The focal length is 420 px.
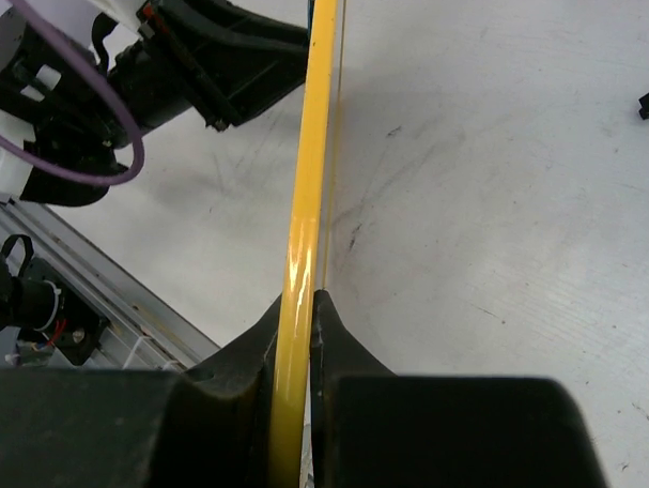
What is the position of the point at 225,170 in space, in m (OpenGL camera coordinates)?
(-0.118, 0.087, -0.496)

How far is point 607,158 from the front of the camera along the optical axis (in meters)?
0.326

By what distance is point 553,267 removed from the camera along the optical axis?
32.2 centimetres

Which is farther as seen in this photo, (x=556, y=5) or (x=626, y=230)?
(x=556, y=5)

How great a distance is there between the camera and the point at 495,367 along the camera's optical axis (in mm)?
320

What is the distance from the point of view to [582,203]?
1.066ft

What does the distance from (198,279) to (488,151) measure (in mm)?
327

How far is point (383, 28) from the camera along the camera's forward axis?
0.453 meters

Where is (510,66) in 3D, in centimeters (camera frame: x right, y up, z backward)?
(16.8, 16.0, -38.0)

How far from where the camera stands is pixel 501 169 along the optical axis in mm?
358

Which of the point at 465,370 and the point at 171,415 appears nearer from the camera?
the point at 171,415

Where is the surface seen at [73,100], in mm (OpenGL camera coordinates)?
(-191, 109, -314)

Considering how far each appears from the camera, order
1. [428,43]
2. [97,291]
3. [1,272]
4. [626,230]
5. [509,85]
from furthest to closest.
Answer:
1. [97,291]
2. [1,272]
3. [428,43]
4. [509,85]
5. [626,230]

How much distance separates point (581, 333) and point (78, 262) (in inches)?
23.32

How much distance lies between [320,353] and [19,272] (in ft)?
2.246

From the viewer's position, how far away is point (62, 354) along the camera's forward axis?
52.2cm

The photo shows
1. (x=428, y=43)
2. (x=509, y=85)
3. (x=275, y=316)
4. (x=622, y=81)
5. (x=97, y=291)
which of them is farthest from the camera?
(x=97, y=291)

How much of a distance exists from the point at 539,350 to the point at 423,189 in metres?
0.164

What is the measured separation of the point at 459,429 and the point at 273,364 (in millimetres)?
60

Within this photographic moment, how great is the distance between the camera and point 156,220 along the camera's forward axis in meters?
0.525

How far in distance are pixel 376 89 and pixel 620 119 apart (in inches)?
8.53

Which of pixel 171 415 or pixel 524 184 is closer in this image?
pixel 171 415

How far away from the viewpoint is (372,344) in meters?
0.366
